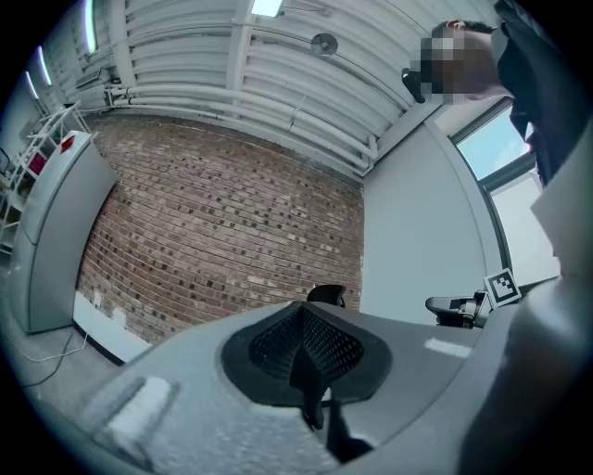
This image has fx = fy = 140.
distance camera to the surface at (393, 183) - 124.5 centimeters
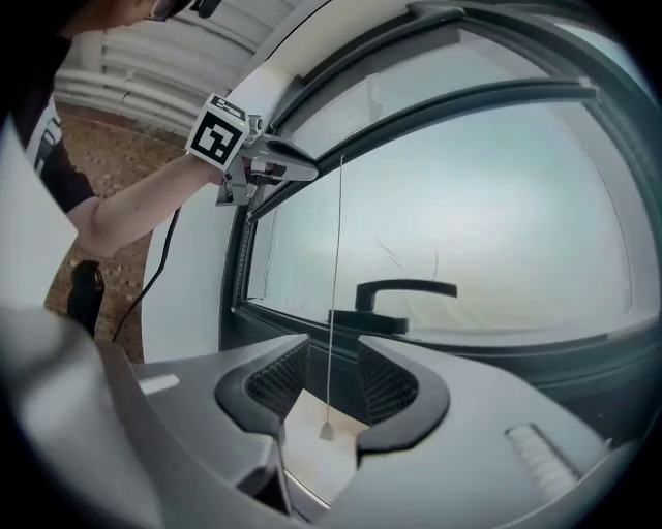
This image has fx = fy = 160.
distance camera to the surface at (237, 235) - 45.4 centimeters
